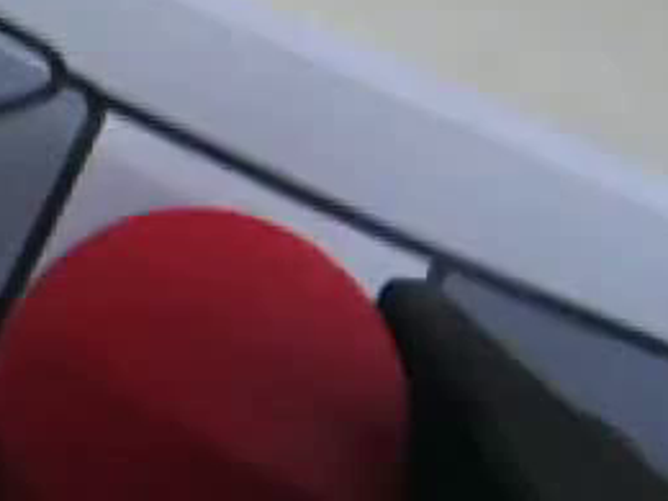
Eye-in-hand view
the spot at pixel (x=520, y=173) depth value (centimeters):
16.5
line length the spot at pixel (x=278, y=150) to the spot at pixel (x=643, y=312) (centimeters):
4.9
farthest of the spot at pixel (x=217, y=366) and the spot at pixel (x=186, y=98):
spot at pixel (x=186, y=98)
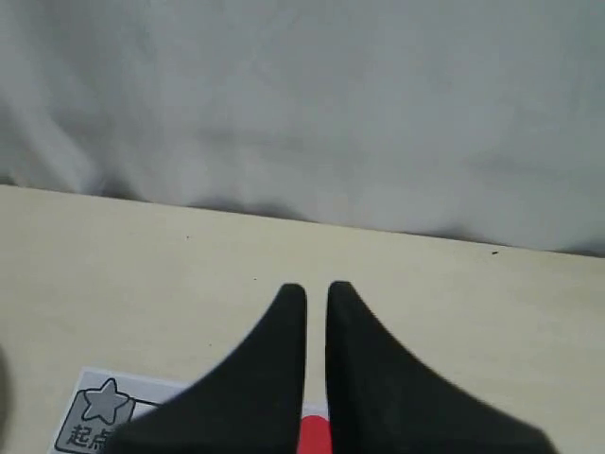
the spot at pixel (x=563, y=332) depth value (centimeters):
47.0
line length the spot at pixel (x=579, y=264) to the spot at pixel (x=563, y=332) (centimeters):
9.6
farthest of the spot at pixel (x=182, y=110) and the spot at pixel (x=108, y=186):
spot at pixel (x=108, y=186)
